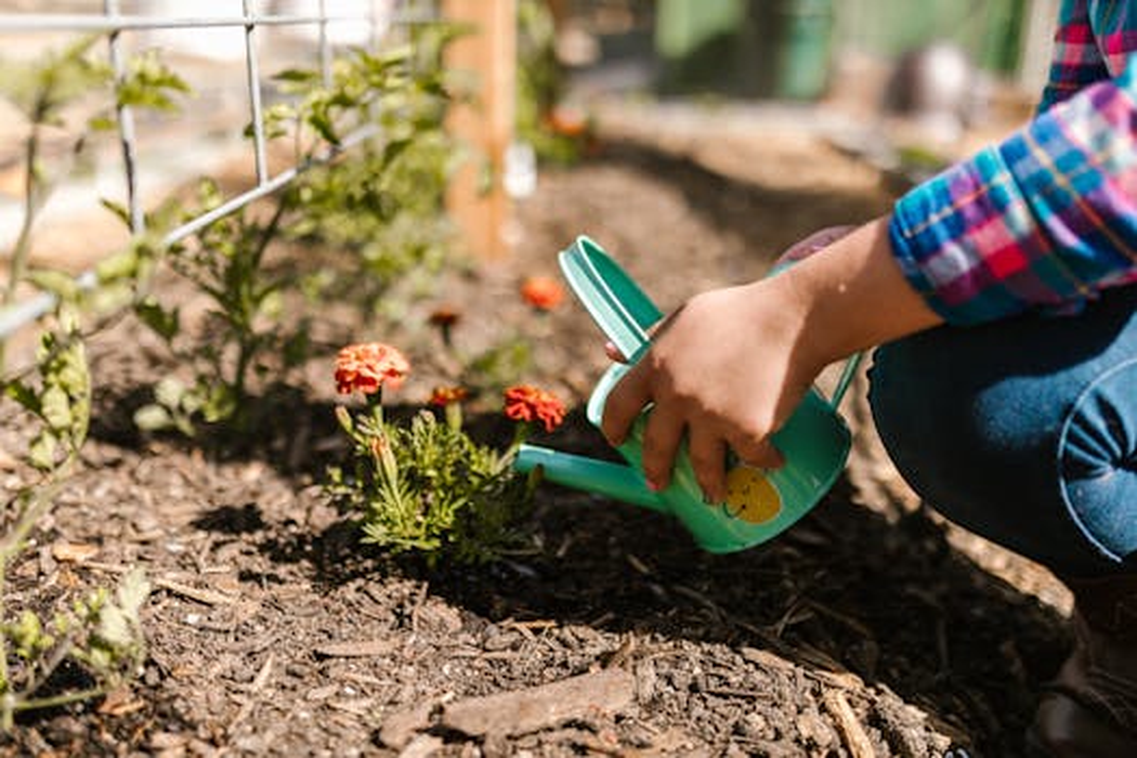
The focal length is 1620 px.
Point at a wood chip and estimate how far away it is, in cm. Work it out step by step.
Location: (540, 704)
Edges: (442, 724), (633, 685)
Apparent span = sqrt((633 - 442)^2 + (724 - 685)^2) = 195 px
True span ≈ 10.9 cm
Depth = focal length * true span / apparent span = 1620 * 10.9 / 195 = 90.6 cm
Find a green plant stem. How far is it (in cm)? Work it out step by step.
Location: (254, 265)
Edges: (237, 399), (278, 195)
Apparent span = sqrt((278 - 237)^2 + (399 - 195)^2) = 208 px
True span ≈ 14.8 cm
Depth = focal length * true span / apparent span = 1620 * 14.8 / 208 = 115.3 cm
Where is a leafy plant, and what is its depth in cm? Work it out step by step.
Location: (315, 215)
Edges: (172, 427), (449, 33)
Apparent span = sqrt((449 - 172)^2 + (427 - 33)^2) = 482 px
True span ≈ 37.9 cm
Depth = focal length * true span / apparent span = 1620 * 37.9 / 482 = 127.4 cm
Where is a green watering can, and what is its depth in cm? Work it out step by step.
Location: (683, 492)
Edges: (562, 267), (804, 514)
Apparent span = sqrt((804 - 562)^2 + (514 - 267)^2) = 346 px
True span ≈ 20.1 cm
Depth = focal length * true span / apparent span = 1620 * 20.1 / 346 = 94.1 cm
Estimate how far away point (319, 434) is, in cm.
123.2
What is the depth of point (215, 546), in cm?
104.2
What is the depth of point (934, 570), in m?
1.148
